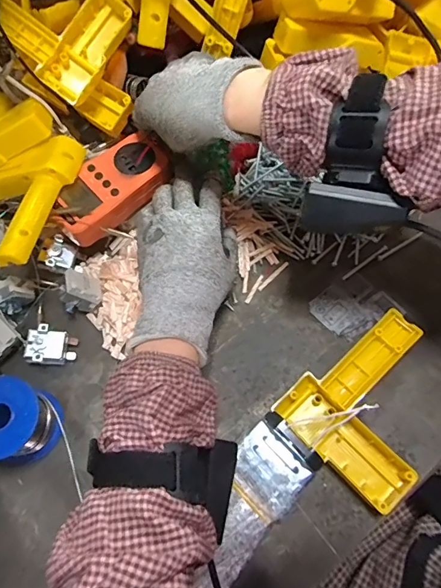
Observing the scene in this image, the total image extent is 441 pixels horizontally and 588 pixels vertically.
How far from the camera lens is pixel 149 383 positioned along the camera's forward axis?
27.5cm

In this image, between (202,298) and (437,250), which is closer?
(202,298)

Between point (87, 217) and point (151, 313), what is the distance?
134mm

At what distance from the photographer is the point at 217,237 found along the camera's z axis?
363 mm

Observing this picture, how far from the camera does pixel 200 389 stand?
11.41 inches

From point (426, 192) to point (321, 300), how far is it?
180 millimetres

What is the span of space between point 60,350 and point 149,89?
0.251 meters

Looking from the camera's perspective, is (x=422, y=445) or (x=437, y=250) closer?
(x=422, y=445)

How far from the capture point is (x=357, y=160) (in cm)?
28.8

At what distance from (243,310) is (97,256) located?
16.8cm

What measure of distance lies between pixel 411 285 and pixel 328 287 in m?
0.085

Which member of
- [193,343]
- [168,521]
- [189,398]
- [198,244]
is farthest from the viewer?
[198,244]

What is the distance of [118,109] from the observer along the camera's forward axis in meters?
0.451

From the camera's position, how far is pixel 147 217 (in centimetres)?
37.0

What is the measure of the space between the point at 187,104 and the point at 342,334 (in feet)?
0.840

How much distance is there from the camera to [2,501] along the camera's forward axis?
35.3cm

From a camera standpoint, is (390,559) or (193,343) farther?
(390,559)

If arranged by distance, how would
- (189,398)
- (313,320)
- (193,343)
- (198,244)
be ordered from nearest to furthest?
(189,398) → (193,343) → (198,244) → (313,320)

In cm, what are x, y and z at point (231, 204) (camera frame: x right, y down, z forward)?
(1.1, -9.6, 44.7)

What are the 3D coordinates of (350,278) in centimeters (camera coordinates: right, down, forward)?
(13.4, -1.6, 43.8)

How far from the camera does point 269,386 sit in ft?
1.304

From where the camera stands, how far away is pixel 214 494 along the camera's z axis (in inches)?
11.73

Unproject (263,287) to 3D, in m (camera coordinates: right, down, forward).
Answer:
(0.044, -0.007, 0.435)
